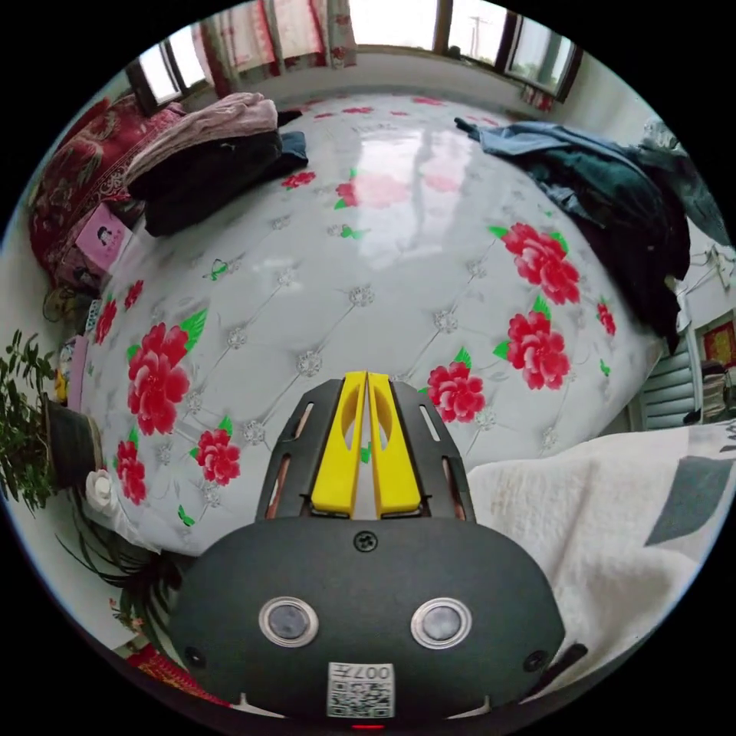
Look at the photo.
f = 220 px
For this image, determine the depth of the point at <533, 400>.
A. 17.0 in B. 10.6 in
B. 10.6 in
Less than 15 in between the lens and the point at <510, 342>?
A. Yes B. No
A. Yes
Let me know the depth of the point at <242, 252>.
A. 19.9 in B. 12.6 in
B. 12.6 in
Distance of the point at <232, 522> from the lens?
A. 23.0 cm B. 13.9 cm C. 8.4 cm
A. 23.0 cm
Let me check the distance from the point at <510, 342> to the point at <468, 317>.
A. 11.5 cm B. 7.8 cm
B. 7.8 cm
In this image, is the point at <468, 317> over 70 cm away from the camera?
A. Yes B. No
B. No
